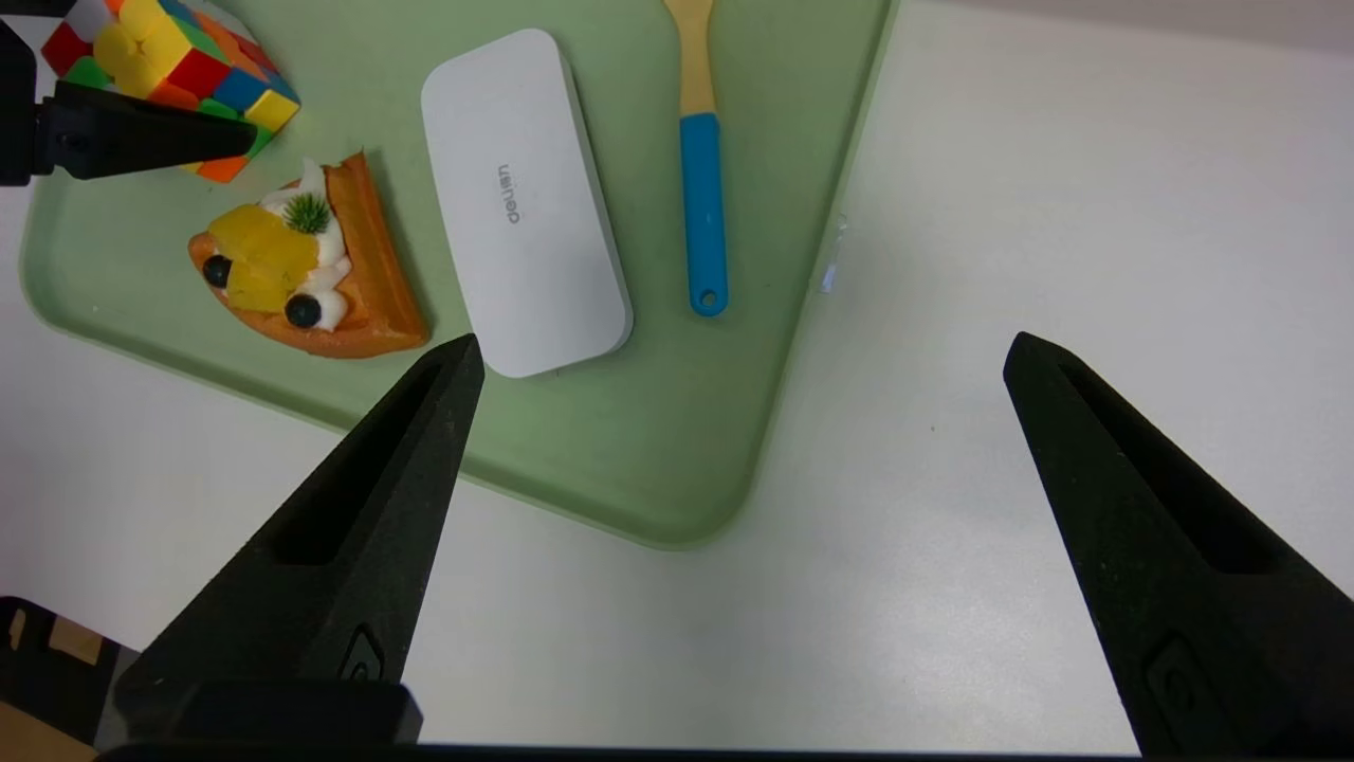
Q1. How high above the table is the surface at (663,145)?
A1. 0 millimeters

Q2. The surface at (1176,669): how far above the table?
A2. 191 millimeters

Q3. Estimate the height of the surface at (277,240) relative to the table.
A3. 54 millimeters

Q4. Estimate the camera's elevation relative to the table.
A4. 270 millimeters

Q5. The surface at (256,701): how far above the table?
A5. 223 millimeters

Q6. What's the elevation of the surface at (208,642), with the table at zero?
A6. 218 millimeters

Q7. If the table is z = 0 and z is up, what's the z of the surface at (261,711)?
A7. 223 millimeters

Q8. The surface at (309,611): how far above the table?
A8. 212 millimeters

